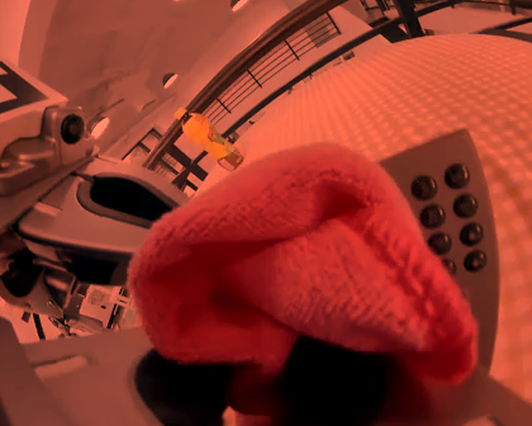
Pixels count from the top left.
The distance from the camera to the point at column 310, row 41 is 541 cm.
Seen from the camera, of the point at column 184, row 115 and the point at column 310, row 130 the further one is the point at column 184, row 115.
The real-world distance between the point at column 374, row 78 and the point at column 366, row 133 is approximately 21 cm.
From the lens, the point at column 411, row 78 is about 25 cm away.
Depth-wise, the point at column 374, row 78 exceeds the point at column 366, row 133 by 7 cm.
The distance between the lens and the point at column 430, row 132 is 17 cm.
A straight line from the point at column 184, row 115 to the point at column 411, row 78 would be 50 cm long.
